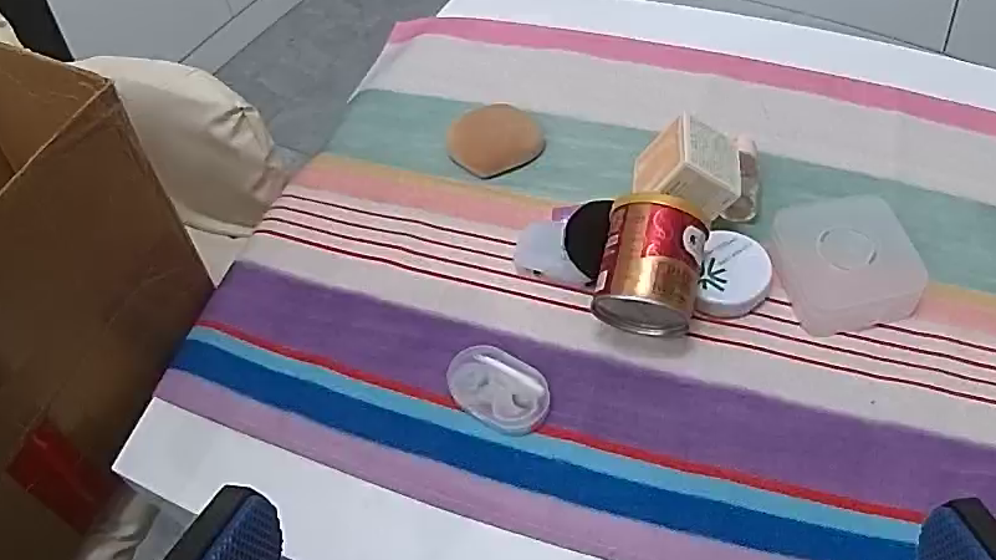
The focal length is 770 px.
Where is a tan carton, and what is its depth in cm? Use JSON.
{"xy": [691, 157], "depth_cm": 43.4}
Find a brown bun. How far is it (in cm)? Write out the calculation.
Pixel: (495, 142)
Opposite edges: (450, 158), (538, 122)
Size in the image = √((538 − 450)² + (158 − 122)²) = 95 px
Real size ≈ 6.7 cm
Depth = focal length × real size ÷ size in the image = 770 × 6.7 ÷ 95 = 54.3 cm
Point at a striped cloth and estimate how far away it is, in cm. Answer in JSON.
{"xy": [716, 416], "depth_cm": 39.8}
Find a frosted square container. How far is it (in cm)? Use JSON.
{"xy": [847, 266], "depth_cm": 42.3}
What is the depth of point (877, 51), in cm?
60.8
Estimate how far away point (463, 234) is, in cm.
48.8
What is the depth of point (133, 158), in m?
0.372
